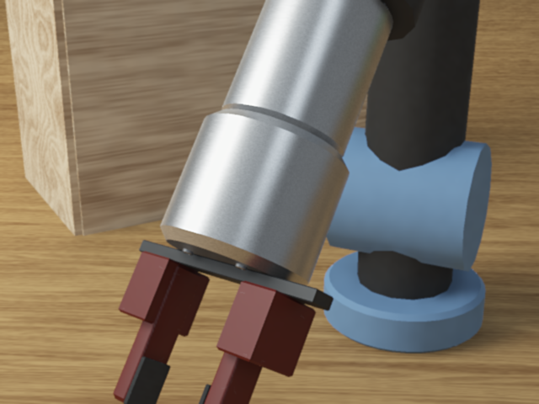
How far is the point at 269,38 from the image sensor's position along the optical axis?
372 mm

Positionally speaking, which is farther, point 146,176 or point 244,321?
point 146,176

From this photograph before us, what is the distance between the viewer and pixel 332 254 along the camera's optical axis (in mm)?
846

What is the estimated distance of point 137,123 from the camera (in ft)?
2.883

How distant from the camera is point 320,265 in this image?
823 millimetres

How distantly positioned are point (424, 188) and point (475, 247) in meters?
0.087

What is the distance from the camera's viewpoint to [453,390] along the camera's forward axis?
0.627 m

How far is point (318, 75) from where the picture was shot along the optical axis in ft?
1.190

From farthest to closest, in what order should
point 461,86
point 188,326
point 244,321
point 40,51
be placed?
point 40,51
point 461,86
point 188,326
point 244,321

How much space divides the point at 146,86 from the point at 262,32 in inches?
20.08

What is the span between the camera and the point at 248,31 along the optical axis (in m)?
0.907

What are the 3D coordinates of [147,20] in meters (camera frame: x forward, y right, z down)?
(0.848, -0.121, -0.181)

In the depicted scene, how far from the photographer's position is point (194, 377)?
25.34 inches

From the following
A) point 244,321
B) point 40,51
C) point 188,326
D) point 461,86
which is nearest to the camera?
point 244,321

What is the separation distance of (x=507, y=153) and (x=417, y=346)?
544 millimetres

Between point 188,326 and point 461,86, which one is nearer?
point 188,326

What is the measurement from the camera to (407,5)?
379mm

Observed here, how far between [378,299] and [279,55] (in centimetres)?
35.9

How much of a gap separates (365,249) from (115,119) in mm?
318

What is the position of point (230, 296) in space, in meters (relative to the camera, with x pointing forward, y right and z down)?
(0.764, -0.035, 0.085)

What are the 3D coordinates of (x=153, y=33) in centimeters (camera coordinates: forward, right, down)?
(85.5, -11.6, -16.9)

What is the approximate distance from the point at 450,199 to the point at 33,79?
20.02 inches
